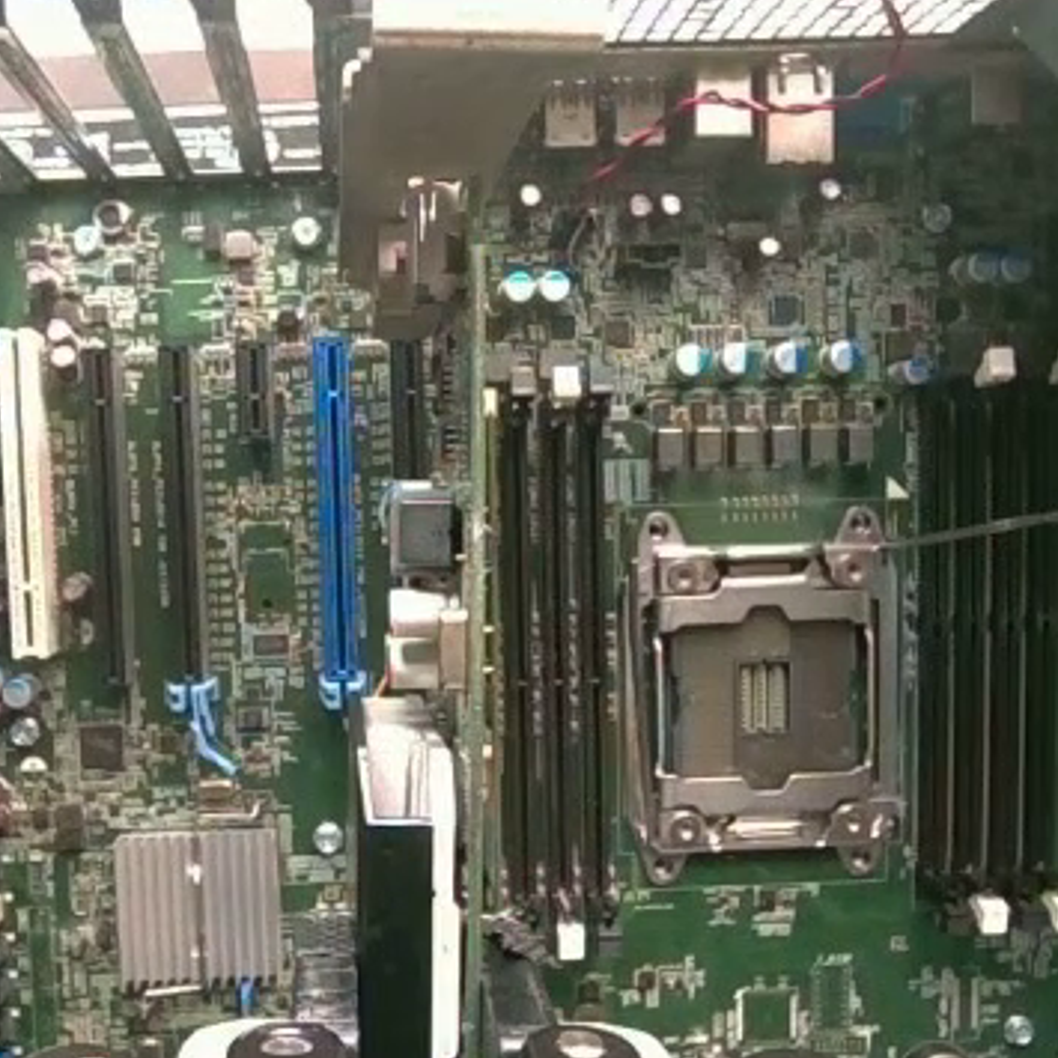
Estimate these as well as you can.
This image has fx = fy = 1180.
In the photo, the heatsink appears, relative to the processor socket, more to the left.
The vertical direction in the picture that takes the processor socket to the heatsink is down.
